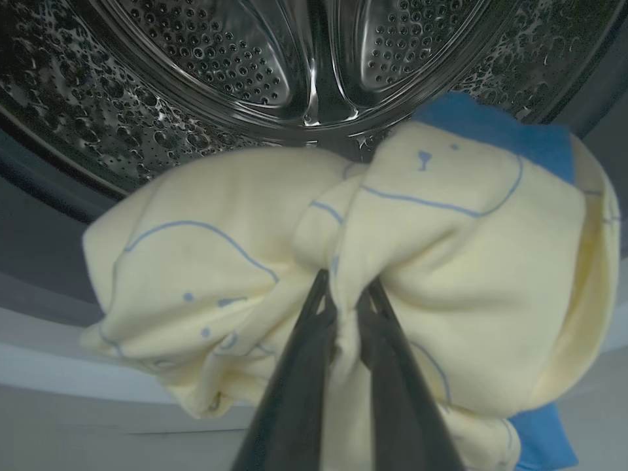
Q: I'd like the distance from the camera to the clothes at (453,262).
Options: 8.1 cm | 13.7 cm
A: 13.7 cm
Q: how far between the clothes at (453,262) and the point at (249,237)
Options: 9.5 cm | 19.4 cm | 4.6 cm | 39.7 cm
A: 9.5 cm
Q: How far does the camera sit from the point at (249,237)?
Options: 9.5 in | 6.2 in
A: 6.2 in
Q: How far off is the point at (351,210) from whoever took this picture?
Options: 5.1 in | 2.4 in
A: 5.1 in
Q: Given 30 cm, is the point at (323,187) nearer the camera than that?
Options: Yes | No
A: Yes
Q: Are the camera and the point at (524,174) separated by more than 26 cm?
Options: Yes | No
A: No
